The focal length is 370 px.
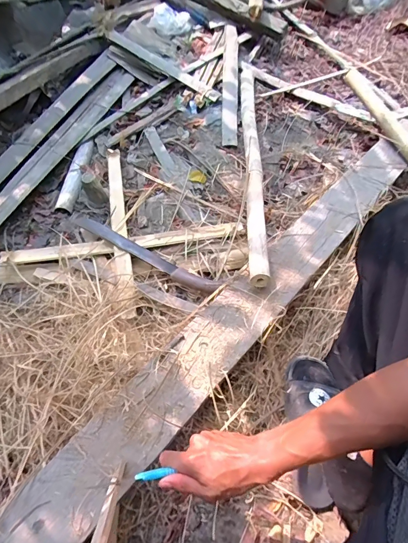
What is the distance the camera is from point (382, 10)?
1.419 metres

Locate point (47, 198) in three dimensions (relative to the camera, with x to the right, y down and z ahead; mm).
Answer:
(-441, -205, 1040)

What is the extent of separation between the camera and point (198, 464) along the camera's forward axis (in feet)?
1.425

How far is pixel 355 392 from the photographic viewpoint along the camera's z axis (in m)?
0.384

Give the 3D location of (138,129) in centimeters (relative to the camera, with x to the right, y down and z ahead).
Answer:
(-20.5, -44.5, 115.1)

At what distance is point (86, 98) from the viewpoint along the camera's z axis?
1.230 m

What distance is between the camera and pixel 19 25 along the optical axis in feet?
4.710

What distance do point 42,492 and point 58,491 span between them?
0.022m

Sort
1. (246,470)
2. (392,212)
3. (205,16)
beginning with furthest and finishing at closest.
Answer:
(205,16), (392,212), (246,470)

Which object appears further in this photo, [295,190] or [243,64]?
[243,64]

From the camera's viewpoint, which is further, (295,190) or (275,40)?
(275,40)

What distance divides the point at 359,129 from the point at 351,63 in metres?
0.367

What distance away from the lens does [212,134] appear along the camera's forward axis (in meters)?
1.107

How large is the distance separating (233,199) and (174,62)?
0.644m

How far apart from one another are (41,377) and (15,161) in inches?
26.03

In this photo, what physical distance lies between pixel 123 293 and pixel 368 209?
0.558m

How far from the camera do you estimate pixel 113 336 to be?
2.299 feet

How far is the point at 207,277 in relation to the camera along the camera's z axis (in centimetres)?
84.2

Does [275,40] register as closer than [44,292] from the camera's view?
No

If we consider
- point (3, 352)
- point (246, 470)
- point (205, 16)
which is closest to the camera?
point (246, 470)

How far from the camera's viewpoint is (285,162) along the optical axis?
1.035 m

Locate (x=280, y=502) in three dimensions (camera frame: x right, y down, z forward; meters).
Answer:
(0.136, 0.410, 0.652)

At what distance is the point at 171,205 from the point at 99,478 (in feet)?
2.107
